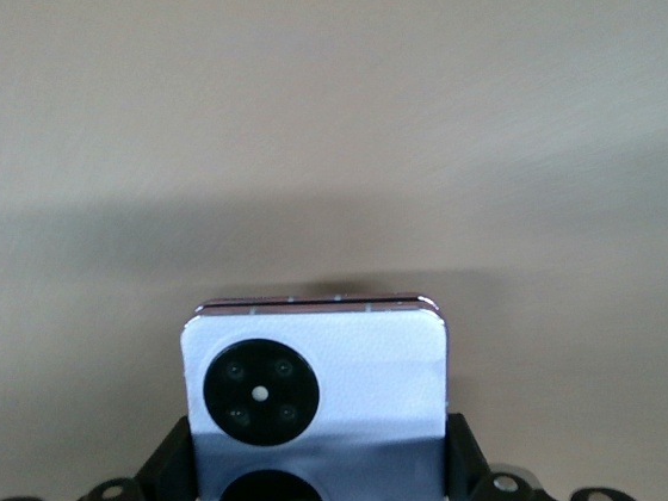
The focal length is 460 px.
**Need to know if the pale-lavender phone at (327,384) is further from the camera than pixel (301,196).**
no

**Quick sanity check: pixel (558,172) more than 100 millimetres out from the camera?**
yes

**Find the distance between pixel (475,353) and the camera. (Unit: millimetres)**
I'd say 179 millimetres.

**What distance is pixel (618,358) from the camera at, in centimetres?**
The camera is 17.4 centimetres from pixel (618,358).

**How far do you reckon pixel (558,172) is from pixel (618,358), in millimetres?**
I'd say 77 millimetres.

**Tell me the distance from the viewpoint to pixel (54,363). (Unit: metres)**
0.196 metres.

